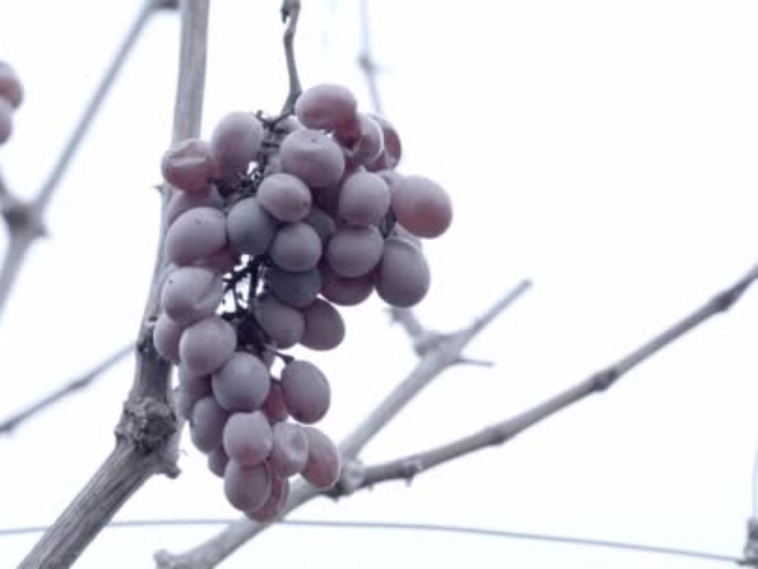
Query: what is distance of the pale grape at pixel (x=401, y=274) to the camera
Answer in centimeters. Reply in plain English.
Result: Looks like 54.1 cm.
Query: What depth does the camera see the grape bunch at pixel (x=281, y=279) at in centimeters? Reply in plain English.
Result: Approximately 53.8 cm.
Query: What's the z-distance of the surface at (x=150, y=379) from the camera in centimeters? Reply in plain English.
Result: Roughly 53.8 cm.
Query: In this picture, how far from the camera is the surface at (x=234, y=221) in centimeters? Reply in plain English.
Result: It's 53.0 cm away.
